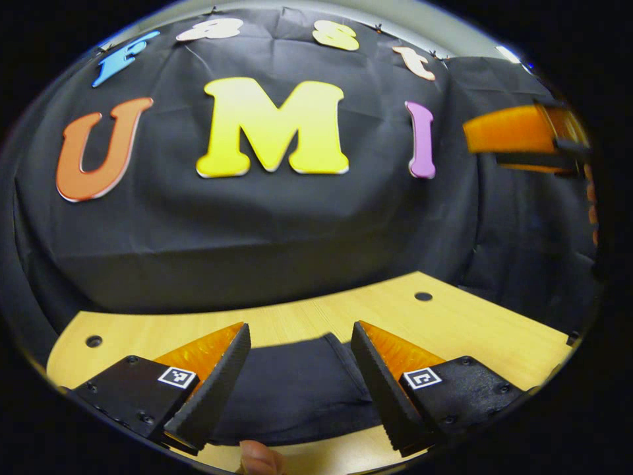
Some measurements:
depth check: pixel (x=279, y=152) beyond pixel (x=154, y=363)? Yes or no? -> yes
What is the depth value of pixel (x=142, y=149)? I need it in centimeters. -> 30.5 cm
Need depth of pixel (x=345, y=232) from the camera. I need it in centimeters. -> 51.2 cm
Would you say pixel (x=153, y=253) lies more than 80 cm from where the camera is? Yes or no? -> no
